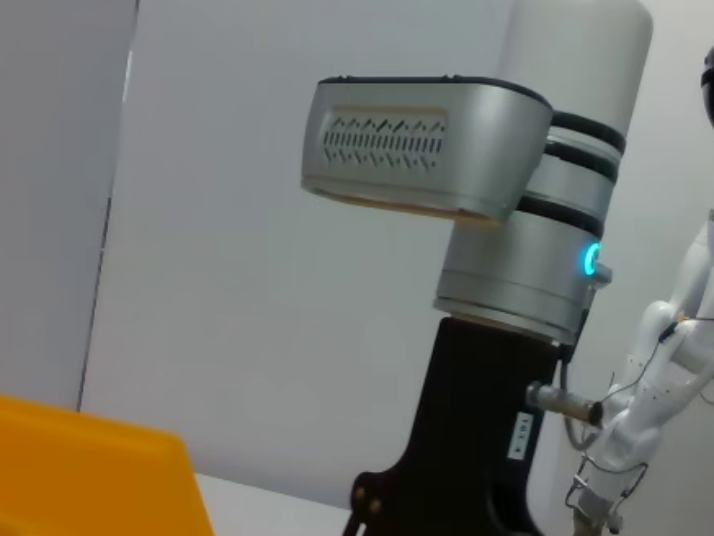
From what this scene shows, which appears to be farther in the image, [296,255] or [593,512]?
[593,512]

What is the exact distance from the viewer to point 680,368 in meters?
1.827

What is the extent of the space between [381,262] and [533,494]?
218mm

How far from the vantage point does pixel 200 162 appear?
0.818 m

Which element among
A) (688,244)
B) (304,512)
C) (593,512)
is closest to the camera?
(304,512)

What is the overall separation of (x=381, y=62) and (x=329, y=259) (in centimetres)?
16.4

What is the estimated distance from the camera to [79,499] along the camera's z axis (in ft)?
1.532

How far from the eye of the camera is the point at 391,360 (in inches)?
31.77

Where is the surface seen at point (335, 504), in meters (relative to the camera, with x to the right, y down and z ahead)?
(-0.018, 0.192, 0.817)

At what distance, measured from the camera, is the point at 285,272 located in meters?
0.815

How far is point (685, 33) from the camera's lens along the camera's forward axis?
2.290 metres

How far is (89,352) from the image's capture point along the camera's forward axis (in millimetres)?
838

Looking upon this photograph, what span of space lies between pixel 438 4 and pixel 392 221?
17.6 cm

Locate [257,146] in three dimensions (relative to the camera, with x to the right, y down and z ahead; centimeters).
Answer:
(-8.2, -10.0, 81.2)

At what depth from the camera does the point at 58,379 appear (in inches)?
31.69

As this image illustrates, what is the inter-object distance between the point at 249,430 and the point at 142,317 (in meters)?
0.130

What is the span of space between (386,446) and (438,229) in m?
0.181

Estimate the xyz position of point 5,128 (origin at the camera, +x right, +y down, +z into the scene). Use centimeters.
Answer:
(-23.7, -9.4, 66.1)

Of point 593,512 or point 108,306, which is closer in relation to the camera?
point 108,306

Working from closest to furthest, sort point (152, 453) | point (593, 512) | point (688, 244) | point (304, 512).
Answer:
1. point (152, 453)
2. point (304, 512)
3. point (593, 512)
4. point (688, 244)

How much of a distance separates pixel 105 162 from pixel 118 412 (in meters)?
0.211

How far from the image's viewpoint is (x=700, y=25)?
2289mm
